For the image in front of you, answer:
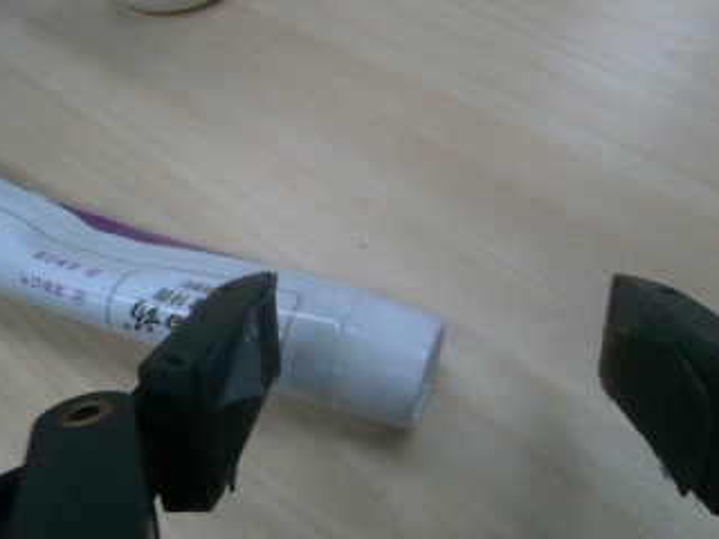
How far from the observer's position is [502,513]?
0.114 metres

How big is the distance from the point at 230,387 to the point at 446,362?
0.242ft

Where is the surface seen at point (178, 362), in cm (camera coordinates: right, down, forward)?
(-2.4, 1.2, 6.6)

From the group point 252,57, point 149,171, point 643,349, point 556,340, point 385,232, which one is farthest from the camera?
point 252,57

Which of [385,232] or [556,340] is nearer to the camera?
[556,340]

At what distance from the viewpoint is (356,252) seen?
0.501 ft

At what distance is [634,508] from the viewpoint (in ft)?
0.361

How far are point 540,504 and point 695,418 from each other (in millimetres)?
60

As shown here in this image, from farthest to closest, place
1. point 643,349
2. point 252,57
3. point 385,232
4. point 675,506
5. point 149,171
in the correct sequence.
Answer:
1. point 252,57
2. point 149,171
3. point 385,232
4. point 675,506
5. point 643,349

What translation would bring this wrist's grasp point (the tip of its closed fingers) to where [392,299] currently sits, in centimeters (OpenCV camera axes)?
(-0.7, 0.2, 3.2)

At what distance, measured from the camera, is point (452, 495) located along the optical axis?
11.7cm

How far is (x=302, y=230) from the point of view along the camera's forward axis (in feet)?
0.522

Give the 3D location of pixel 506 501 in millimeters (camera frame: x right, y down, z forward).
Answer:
(35, 56, 115)

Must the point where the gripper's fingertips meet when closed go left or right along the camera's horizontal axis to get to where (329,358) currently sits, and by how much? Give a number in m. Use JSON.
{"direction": "left", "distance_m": 0.024}

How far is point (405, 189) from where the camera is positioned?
0.530ft

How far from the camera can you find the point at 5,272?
0.129m

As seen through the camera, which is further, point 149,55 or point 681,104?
point 149,55

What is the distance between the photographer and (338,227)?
0.518 feet

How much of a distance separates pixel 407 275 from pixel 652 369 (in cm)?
8.0

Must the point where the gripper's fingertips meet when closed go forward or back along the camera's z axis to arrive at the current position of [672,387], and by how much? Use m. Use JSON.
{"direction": "back", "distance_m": 0.041}

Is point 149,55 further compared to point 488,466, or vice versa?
point 149,55

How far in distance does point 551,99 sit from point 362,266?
0.309 ft

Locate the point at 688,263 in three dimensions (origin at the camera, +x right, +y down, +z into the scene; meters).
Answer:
(0.097, -0.002, 0.136)

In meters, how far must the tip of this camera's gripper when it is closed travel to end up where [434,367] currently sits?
0.024

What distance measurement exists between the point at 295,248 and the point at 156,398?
94 mm

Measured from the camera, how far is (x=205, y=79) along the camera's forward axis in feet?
0.654

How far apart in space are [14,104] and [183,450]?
0.665ft
